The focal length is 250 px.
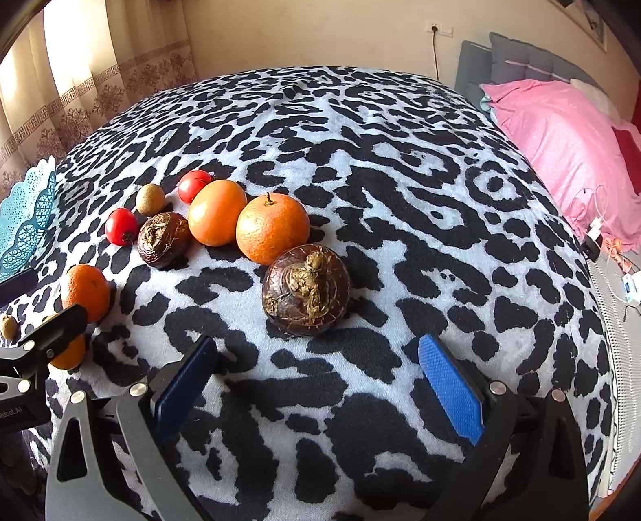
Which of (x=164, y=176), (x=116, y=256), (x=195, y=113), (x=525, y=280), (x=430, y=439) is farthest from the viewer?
(x=195, y=113)

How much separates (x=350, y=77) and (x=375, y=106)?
162 millimetres

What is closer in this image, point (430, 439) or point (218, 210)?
point (430, 439)

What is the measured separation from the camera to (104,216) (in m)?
0.17

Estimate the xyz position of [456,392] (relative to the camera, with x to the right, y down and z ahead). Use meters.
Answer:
(0.047, 0.046, 0.069)

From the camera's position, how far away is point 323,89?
0.30 metres

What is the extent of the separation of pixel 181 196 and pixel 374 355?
0.550 feet

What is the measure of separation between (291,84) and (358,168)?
0.22 m

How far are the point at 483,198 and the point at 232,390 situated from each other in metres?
0.22

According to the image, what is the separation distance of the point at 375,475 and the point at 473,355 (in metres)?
0.08

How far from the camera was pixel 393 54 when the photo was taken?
1.09 metres

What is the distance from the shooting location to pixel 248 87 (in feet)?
1.07

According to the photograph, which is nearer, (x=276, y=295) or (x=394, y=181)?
(x=276, y=295)

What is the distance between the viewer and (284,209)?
122 mm

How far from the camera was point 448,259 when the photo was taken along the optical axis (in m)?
0.14

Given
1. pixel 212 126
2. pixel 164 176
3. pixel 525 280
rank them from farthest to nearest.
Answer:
pixel 212 126 > pixel 164 176 > pixel 525 280

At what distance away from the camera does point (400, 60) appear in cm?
110.2

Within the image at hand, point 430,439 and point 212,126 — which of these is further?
point 212,126

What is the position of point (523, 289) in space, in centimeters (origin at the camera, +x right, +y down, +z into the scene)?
(13.2, 1.8, 12.3)

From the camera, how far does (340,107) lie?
0.25m

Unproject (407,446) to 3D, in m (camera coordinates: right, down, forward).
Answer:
(0.039, 0.082, 0.083)

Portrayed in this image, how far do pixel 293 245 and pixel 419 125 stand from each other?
216 mm

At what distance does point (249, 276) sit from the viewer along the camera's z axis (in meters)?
0.14
